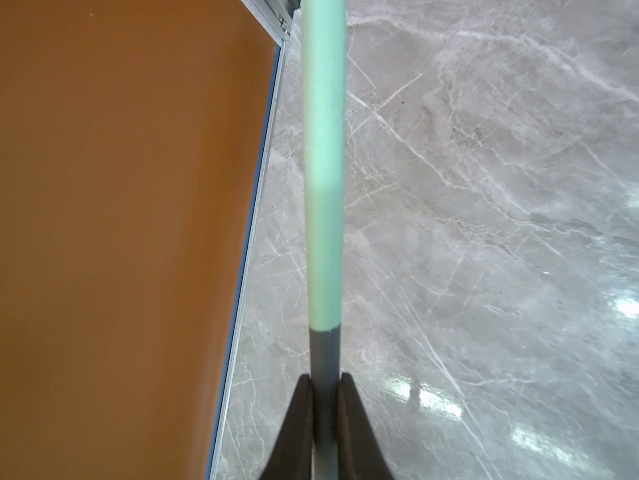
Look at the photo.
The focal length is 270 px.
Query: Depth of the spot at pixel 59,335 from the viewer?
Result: 0.185 meters.
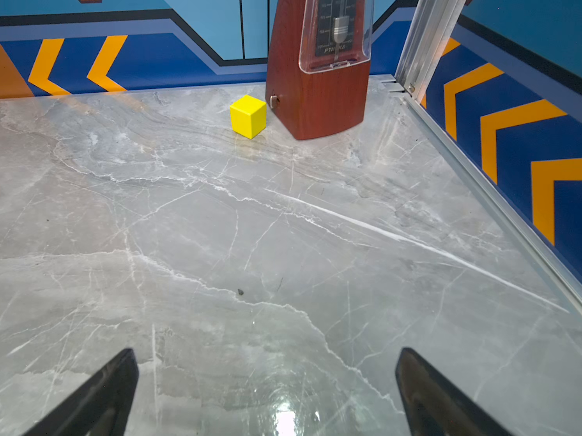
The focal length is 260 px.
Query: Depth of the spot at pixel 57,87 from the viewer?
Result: 0.360 meters.
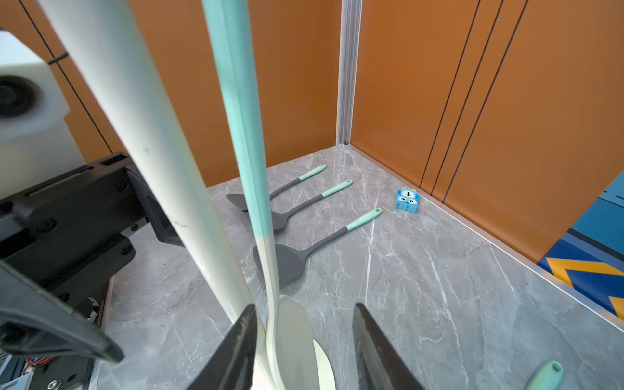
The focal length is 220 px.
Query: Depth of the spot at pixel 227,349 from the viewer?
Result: 0.069 meters.
